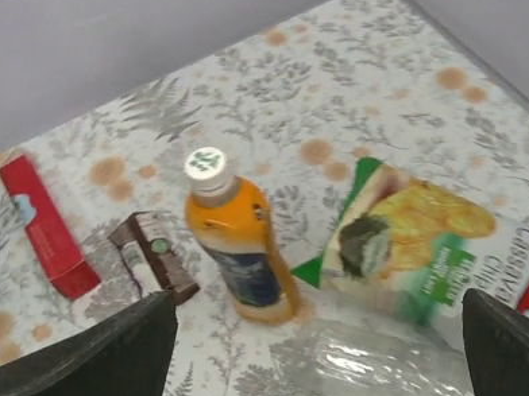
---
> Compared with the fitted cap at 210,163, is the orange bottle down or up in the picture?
down
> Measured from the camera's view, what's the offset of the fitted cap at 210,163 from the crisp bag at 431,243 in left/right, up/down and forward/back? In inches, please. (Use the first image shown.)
6.5 inches left / 2.2 inches up / 3.4 inches back
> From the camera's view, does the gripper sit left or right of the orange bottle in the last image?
right
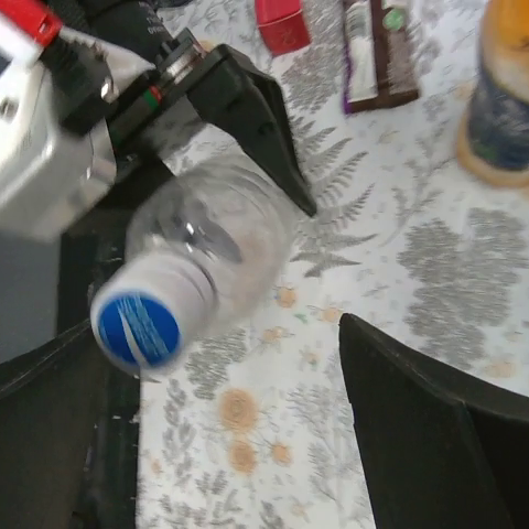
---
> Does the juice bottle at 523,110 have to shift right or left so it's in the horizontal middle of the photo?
left
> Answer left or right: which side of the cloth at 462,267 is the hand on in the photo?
left
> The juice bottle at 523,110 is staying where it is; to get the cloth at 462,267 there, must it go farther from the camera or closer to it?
closer
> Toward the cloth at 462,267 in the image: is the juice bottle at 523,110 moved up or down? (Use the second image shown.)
down
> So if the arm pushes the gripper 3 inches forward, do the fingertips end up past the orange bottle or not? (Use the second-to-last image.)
no
